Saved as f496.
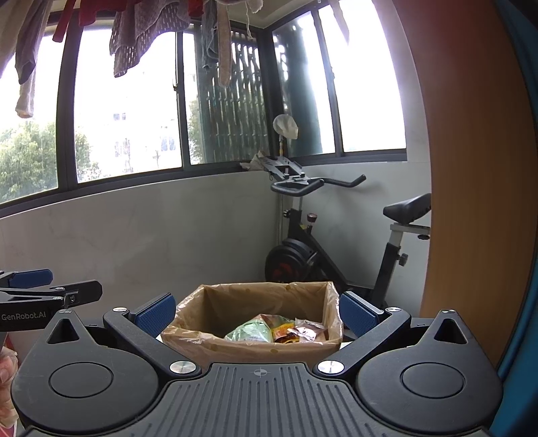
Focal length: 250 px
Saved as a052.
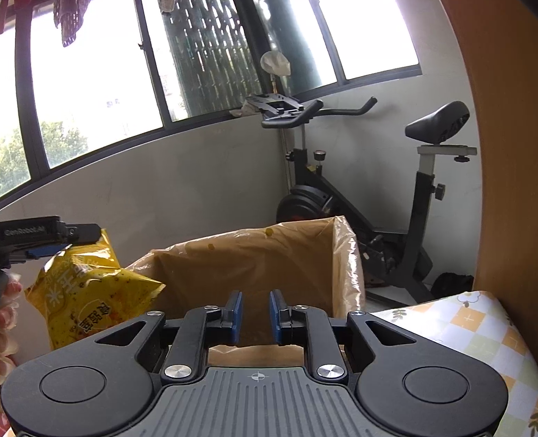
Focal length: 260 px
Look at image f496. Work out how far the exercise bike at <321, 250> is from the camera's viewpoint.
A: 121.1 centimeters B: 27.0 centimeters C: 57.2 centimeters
A
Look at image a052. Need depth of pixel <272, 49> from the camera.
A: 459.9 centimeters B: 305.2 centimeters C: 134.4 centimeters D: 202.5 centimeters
C
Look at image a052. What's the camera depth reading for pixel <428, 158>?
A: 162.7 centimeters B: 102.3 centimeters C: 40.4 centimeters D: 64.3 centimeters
D
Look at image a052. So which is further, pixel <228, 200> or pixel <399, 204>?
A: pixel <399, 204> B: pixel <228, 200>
B
